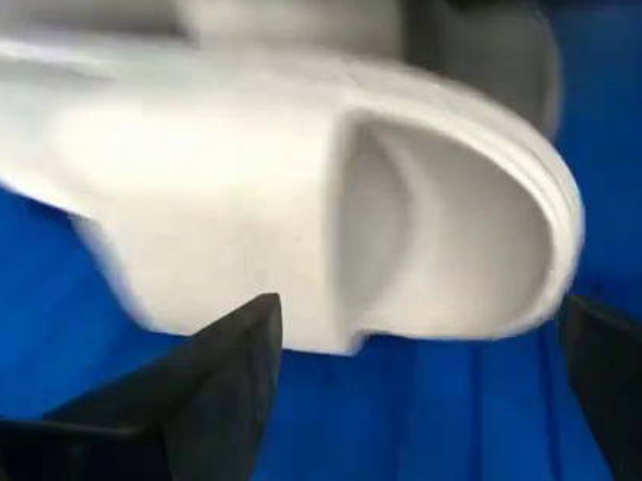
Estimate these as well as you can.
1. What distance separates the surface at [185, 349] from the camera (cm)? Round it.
approx. 8 cm
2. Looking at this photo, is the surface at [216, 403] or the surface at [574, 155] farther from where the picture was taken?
the surface at [574, 155]
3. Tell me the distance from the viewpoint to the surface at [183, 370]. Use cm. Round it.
approx. 7 cm
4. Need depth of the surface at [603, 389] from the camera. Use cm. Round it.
approx. 8 cm
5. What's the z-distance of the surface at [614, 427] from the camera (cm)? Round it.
approx. 8 cm
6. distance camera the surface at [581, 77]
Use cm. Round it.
approx. 20 cm
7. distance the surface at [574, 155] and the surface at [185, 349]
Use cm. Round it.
approx. 21 cm
